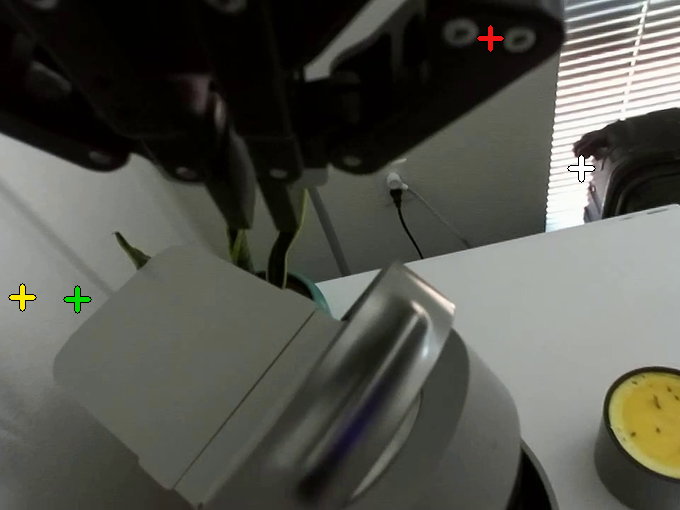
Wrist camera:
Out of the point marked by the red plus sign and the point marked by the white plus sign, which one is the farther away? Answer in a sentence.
The point marked by the white plus sign is further.
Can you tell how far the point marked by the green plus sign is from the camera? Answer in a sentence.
I'd estimate 686 millimeters.
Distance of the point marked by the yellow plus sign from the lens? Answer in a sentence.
It's about 597 millimeters away.
